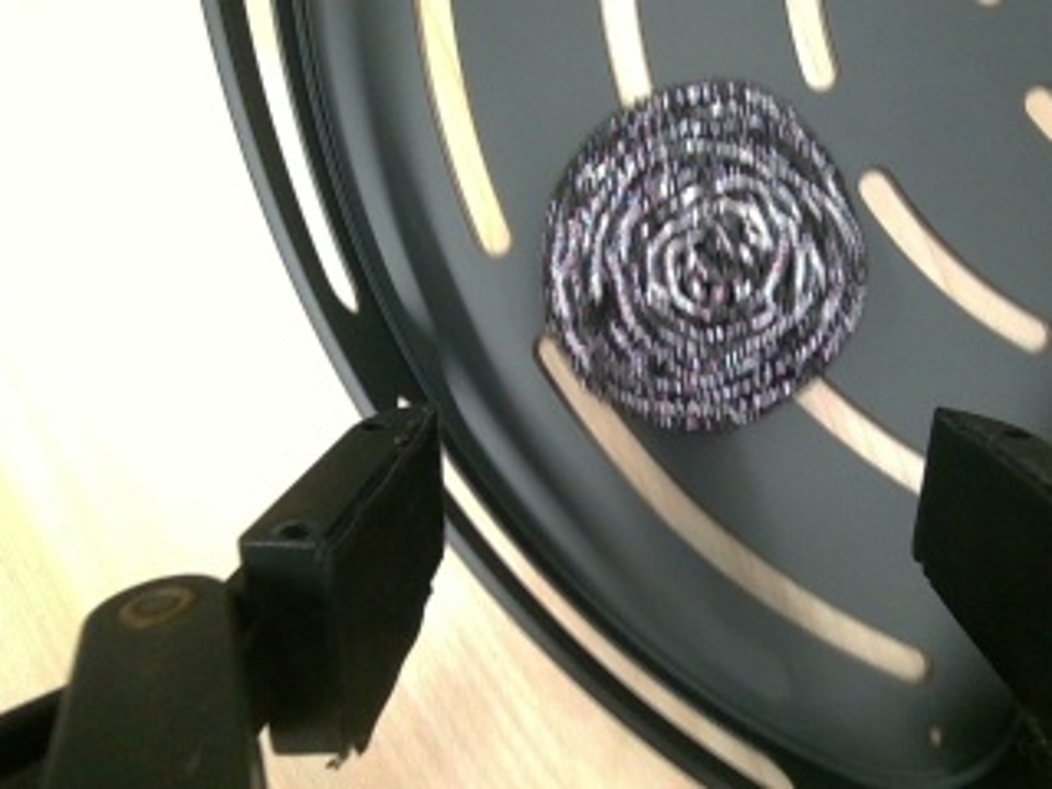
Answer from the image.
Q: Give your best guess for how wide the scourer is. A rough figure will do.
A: 58 mm
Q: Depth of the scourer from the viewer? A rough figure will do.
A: 124 mm
